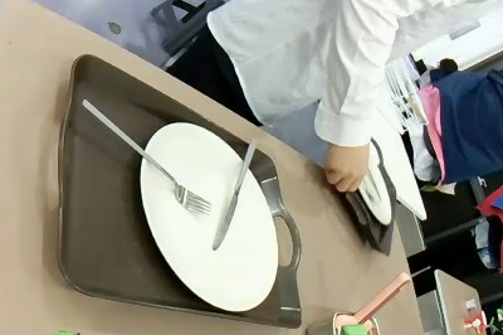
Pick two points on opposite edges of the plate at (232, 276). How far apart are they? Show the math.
True size ≈ 25.2 cm
Edges: (162, 129), (257, 305)
Size in the image = √((257 − 162)² + (305 − 129)²) = 200 px
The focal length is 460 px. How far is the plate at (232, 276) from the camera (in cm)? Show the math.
Distance = focal length × true size / size in the image = 460 × 25.2 / 200 = 58.0 cm
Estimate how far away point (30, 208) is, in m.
0.408
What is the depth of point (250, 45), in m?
0.822
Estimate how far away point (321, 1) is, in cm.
72.7
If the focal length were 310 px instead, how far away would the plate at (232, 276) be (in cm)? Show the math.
Distance = focal length × true size / size in the image = 310 × 25.2 / 200 = 39.1 cm
